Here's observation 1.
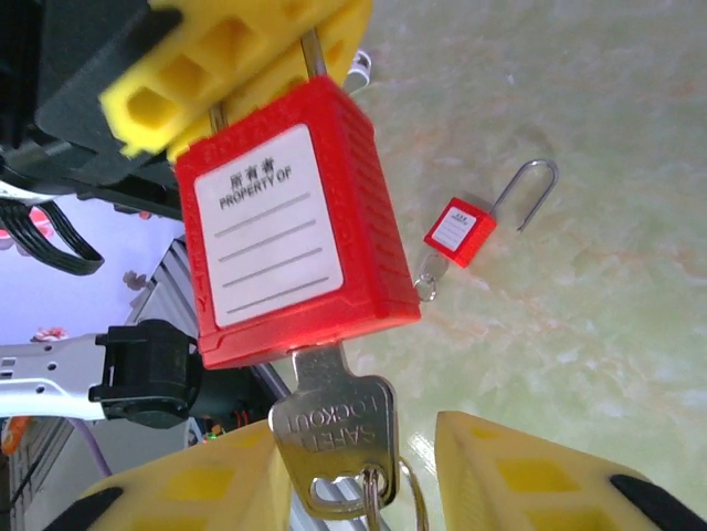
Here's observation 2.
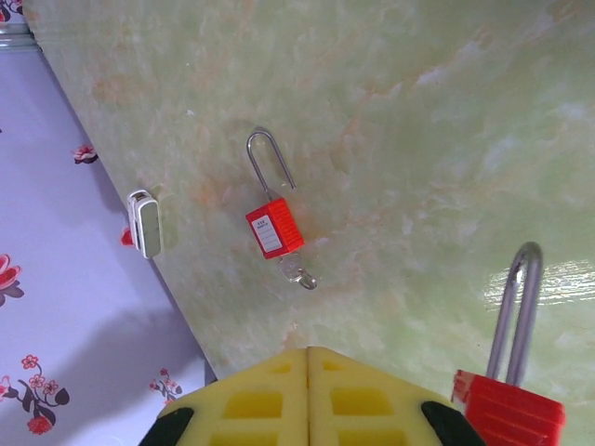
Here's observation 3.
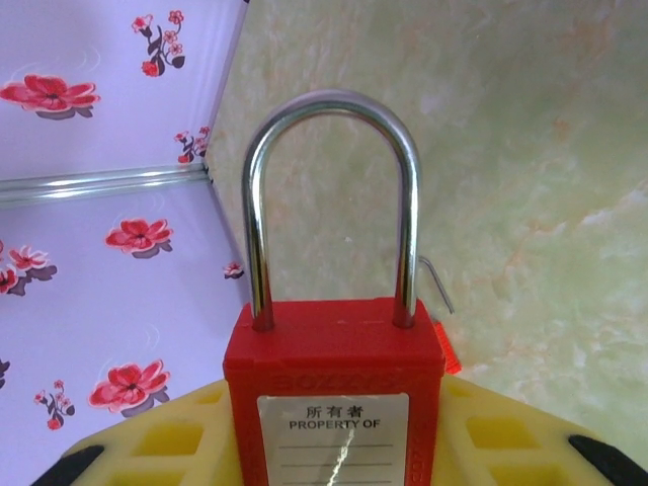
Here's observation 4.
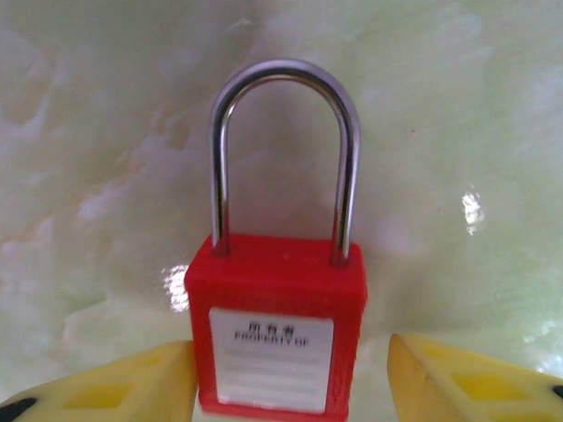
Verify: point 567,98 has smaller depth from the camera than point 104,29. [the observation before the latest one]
yes
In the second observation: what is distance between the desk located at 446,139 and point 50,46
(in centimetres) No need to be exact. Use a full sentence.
The direct distance between the desk located at 446,139 and point 50,46 works out to 62 cm.
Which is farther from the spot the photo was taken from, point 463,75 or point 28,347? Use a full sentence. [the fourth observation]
Between point 28,347 and point 463,75, the one that lies farther from the camera is point 28,347.
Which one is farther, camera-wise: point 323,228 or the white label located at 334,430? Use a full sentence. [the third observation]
Comparing how far point 323,228 and the white label located at 334,430 are from the camera, the farther is point 323,228.
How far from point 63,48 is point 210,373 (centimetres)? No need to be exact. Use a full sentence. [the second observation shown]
Going straight from point 210,373 to point 63,48 covers 60 cm.
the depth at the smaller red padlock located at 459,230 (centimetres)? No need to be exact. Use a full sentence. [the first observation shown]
By my estimate, the smaller red padlock located at 459,230 is 34 cm from the camera.
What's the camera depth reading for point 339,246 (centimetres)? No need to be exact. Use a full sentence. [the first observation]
The depth of point 339,246 is 7 cm.
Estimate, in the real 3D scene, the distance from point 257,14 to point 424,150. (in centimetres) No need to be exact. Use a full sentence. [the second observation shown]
Point 257,14 and point 424,150 sit about 16 cm from each other.
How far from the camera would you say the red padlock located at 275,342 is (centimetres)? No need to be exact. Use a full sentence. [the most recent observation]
The estimated depth of the red padlock located at 275,342 from the camera is 8 cm.
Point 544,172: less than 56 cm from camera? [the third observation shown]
yes
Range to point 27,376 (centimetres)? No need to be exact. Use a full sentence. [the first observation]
Point 27,376 has a depth from the camera of 33 cm.
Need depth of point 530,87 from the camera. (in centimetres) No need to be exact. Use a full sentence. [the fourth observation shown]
Seen from the camera, point 530,87 lies at a depth of 7 cm.
